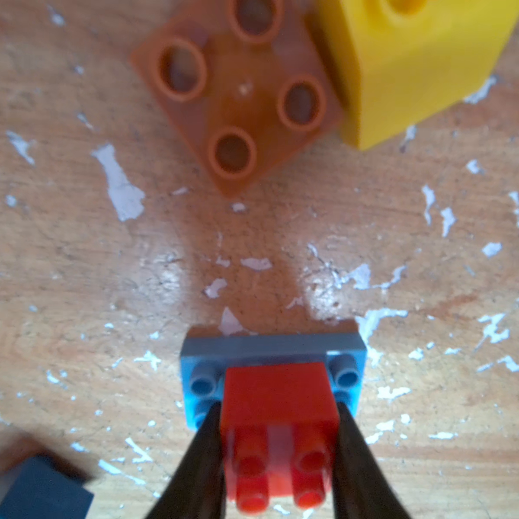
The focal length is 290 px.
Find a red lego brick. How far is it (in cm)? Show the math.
Location: (280, 418)
Edges: (222, 441), (336, 435)
Size in pixels = sqrt((336 - 222)^2 + (441 - 435)^2) = 114 px
True size: about 3.1 cm
Distance from the camera = focal length * true size / size in pixels = 290 * 3.1 / 114 = 7.9 cm
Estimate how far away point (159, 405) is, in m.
0.11
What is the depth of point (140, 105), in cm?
7.3
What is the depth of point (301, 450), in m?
0.07
